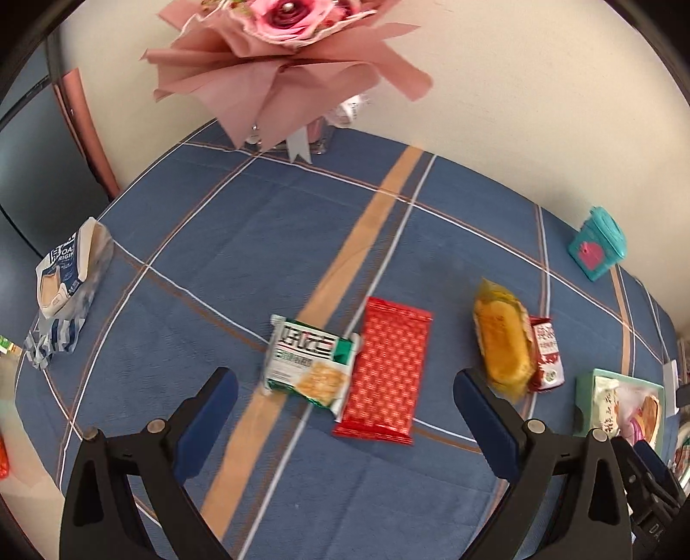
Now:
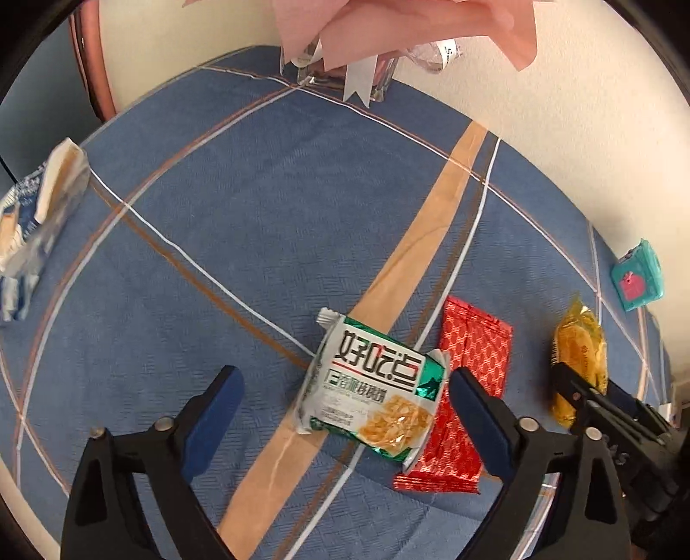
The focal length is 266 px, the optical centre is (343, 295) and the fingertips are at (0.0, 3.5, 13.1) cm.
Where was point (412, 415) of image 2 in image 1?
[332, 375]
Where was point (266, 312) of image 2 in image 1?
[244, 323]
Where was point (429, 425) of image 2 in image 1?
[346, 382]
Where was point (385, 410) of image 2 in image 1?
[312, 371]
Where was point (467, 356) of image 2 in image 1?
[384, 337]
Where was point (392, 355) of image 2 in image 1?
[315, 337]
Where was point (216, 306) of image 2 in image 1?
[213, 324]
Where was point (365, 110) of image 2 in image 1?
[309, 165]
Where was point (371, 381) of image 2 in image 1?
[302, 354]
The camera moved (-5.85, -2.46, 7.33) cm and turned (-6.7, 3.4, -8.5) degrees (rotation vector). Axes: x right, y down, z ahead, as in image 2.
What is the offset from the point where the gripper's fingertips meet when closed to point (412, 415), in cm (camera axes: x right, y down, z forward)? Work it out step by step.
Match in image 1: (332, 375)
Lens distortion: too large to triangulate
Estimated depth ≈ 11.4 cm
Right of the camera ≈ 3.3 cm
Down from the camera ≈ 5.7 cm
Offset = (right, down, depth) - fingertips = (3.3, 5.7, 11.4) - (0.0, 3.5, 13.1) = (3.3, 2.2, -1.7) cm
Is that point where the fingertips would close? maybe
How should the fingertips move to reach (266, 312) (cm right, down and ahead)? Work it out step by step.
Match in image 1: (244, 323)
Lens distortion: too large to triangulate
Estimated depth ≈ 14.4 cm
Right of the camera = (x - centre x) · depth / focal length = (266 - 343) · 14.4 / 266 = -4.2 cm
Down from the camera = (y - centre y) · depth / focal length = (312 - 295) · 14.4 / 266 = 0.9 cm
Offset = (right, down, depth) - fingertips = (-4.2, 0.9, 14.4) - (0.0, 3.5, 13.1) = (-4.2, -2.6, 1.3) cm
Is that point where the fingertips would close? no
